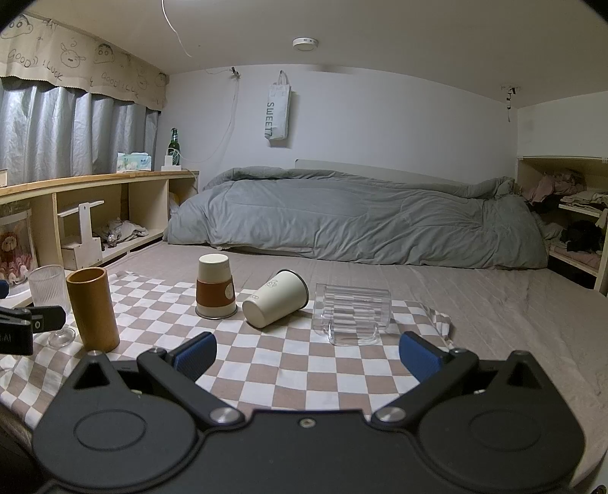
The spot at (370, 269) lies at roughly 107.2 centimeters from the camera.
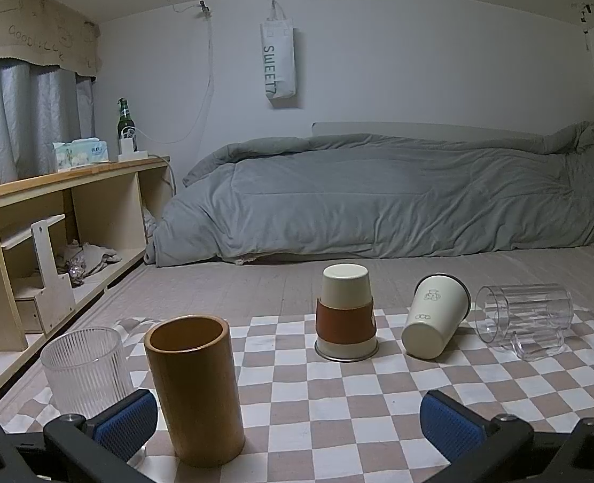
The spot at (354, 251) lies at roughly 115.0 centimeters from the camera.
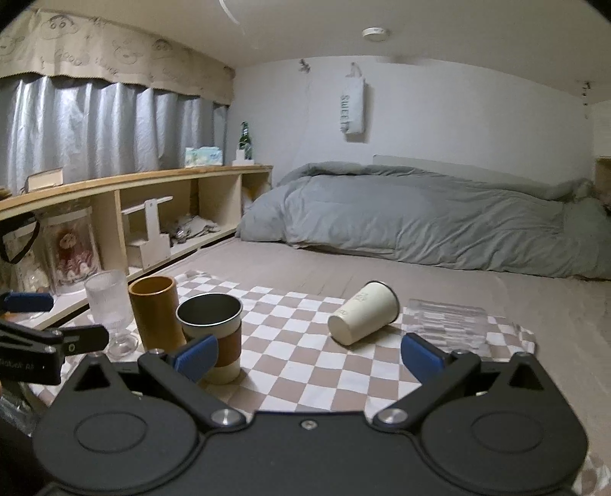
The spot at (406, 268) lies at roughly 100.4 centimeters from the camera.
